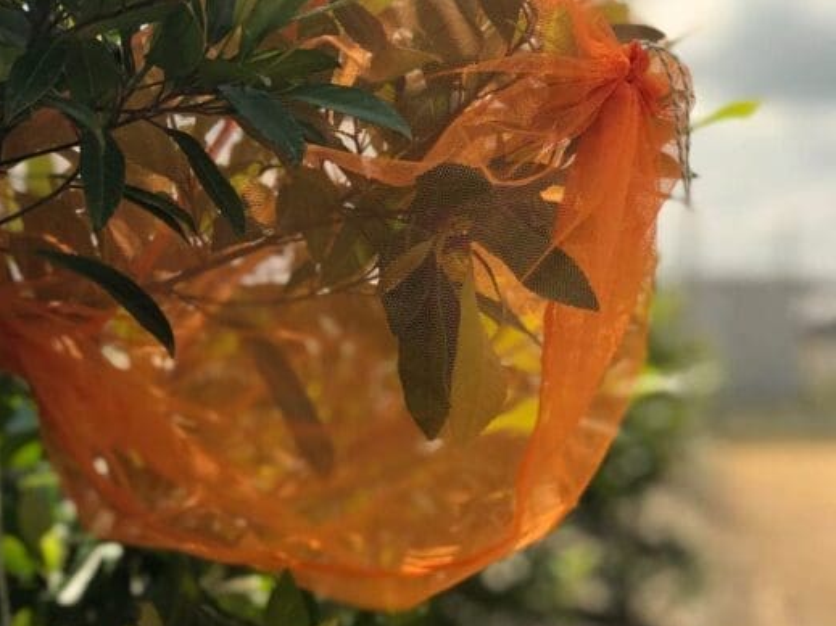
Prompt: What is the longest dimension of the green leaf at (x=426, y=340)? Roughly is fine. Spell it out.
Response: Seventy-five millimetres

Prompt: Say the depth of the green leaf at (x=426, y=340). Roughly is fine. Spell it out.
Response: Nine hundred thirty-three millimetres

